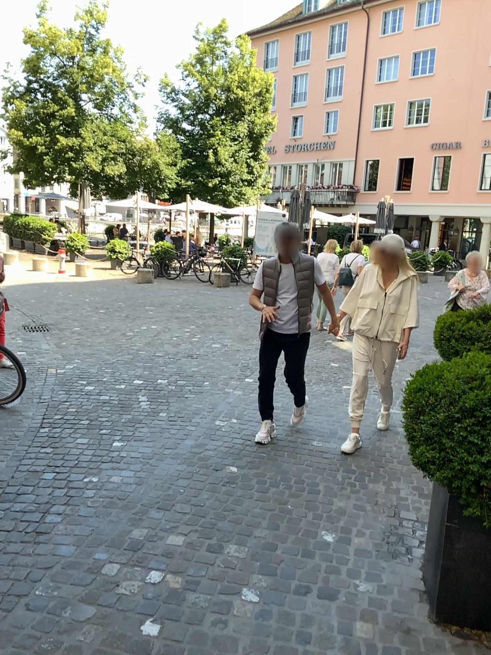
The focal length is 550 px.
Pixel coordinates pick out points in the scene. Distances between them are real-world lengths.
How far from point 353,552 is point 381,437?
182 centimetres

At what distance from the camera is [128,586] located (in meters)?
2.49

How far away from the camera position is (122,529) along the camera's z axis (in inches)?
117

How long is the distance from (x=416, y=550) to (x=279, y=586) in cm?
84

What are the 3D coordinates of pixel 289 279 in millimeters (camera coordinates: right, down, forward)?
(327, -359, 4199)

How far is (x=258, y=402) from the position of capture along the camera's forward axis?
444 cm

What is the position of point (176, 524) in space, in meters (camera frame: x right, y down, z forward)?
(-0.39, 1.11, 3.05)

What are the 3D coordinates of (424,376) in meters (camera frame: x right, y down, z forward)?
(0.80, 0.23, 2.46)

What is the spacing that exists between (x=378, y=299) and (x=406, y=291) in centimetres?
22

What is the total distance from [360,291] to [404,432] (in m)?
1.99

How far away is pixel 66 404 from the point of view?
498cm

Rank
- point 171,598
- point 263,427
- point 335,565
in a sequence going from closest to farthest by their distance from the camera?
point 171,598, point 335,565, point 263,427

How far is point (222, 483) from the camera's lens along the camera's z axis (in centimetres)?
361

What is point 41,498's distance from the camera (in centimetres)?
328

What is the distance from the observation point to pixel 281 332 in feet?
14.0

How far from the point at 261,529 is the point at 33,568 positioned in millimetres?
1183

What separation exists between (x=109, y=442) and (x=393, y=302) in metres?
2.45

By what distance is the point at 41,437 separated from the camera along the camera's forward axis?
422 centimetres

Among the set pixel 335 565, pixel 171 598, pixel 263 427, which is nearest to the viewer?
pixel 171 598

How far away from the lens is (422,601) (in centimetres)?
245

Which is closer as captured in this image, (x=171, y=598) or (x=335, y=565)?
(x=171, y=598)
